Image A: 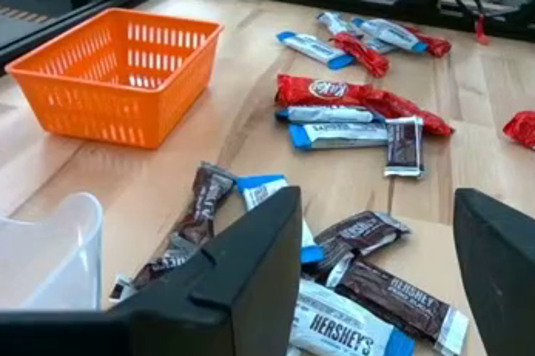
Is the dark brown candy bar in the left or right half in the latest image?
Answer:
Right
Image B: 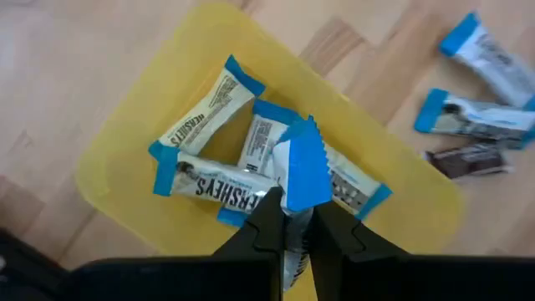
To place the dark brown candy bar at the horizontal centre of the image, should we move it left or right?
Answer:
Left
